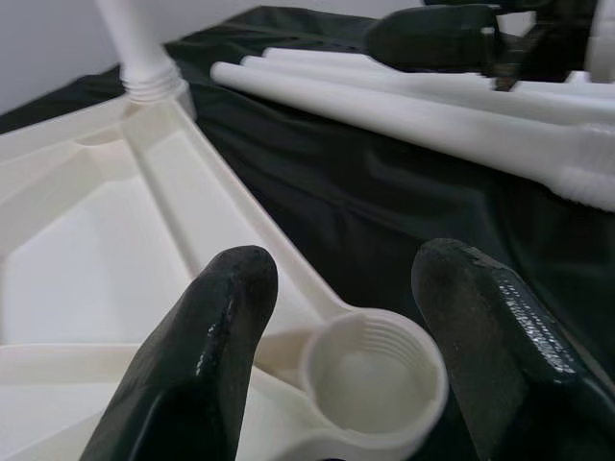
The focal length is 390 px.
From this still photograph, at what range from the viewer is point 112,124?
345mm

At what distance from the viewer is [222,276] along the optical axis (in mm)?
77

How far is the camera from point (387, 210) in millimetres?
278

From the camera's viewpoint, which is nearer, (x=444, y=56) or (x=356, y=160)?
(x=444, y=56)

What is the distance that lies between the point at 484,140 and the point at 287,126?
188 millimetres

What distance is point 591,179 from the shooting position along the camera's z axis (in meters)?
0.243

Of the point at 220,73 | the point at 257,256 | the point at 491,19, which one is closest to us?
the point at 257,256

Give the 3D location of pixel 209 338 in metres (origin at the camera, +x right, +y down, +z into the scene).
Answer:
(-0.016, 0.017, 0.061)

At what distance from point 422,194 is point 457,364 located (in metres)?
0.214

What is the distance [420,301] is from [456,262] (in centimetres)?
2.4

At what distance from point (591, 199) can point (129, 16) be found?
0.372 m

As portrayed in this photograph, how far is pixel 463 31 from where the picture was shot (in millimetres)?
183

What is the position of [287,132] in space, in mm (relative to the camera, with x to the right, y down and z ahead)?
(-22, -93, 382)

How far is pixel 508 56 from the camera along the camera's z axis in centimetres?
18.0

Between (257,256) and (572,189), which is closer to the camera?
(257,256)

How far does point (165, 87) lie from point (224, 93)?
0.113 meters

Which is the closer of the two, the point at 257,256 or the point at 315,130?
the point at 257,256

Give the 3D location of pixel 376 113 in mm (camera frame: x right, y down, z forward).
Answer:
(55, -96, 328)

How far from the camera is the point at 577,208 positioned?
0.823 ft

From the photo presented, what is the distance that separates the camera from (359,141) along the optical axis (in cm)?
34.8

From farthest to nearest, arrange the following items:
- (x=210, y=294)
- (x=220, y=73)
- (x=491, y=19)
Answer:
(x=220, y=73) > (x=491, y=19) > (x=210, y=294)

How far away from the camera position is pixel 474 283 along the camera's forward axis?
0.073 metres
